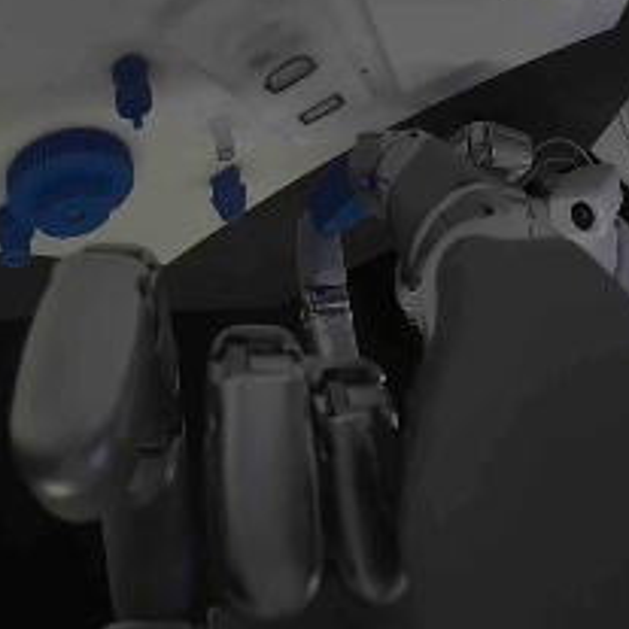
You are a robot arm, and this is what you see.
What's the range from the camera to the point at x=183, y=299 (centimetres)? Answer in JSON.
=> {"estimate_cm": 49.4}
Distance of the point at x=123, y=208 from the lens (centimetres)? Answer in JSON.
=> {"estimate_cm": 23.8}
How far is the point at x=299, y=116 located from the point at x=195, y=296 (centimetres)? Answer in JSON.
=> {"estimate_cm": 32.8}
